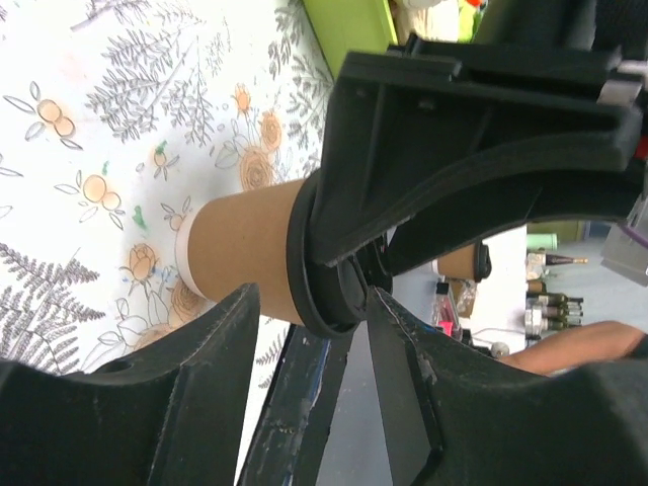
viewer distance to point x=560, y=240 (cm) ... 267.4
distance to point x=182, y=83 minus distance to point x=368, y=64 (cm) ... 9.0
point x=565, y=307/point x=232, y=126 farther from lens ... point x=565, y=307
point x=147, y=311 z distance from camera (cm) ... 21.2
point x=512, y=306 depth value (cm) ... 242.1
